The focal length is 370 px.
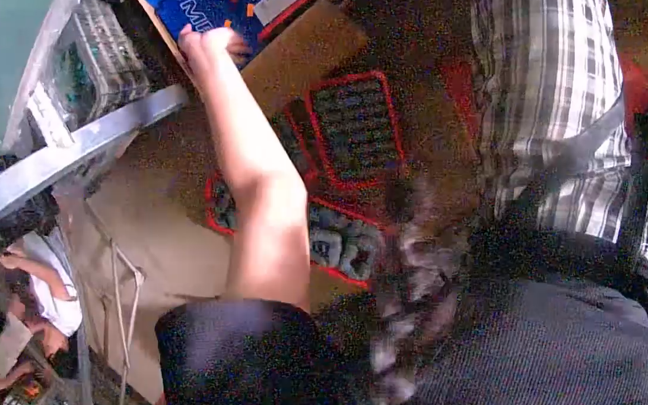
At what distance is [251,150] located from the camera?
0.350 meters

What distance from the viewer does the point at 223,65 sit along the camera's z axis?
41.1 centimetres

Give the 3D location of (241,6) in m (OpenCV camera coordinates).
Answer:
(-0.154, -0.330, 0.558)

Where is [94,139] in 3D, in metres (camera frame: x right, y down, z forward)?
(-0.346, -0.077, 0.460)

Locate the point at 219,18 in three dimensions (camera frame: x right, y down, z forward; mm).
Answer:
(-197, -316, 575)

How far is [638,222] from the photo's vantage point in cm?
22.6

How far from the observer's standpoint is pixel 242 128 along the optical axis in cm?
36.5

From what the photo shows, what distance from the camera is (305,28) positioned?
528 millimetres

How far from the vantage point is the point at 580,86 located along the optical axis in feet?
0.834

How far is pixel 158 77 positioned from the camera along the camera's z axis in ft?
2.374

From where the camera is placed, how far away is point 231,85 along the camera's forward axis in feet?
1.310

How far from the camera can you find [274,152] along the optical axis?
36.6cm
